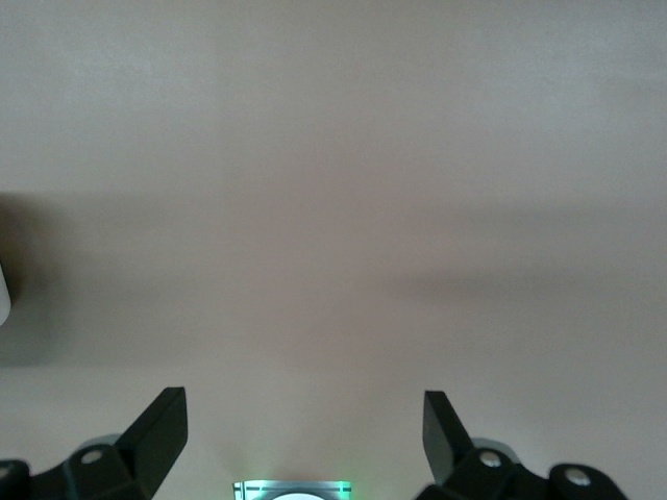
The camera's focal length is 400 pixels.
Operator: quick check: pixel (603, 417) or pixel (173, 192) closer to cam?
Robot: pixel (173, 192)
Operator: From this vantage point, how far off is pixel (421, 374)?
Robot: 596 mm
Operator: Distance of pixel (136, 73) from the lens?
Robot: 470 mm
